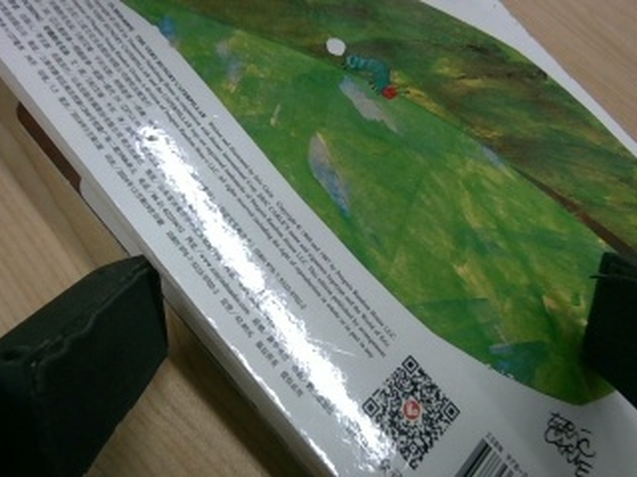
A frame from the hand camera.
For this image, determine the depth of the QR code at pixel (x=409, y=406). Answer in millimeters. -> 73 mm
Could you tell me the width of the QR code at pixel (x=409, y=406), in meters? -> 0.012 m
